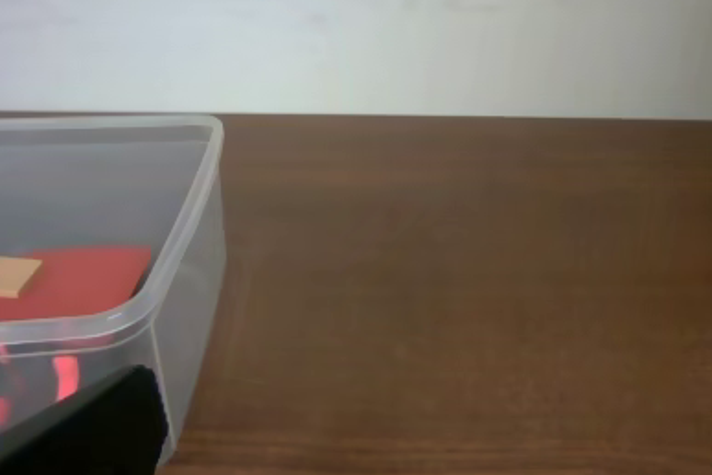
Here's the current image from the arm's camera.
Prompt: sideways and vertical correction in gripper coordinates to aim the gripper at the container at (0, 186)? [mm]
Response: Go 270mm to the left and 84mm down.

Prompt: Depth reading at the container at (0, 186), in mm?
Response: Roughly 361mm from the viewpoint.

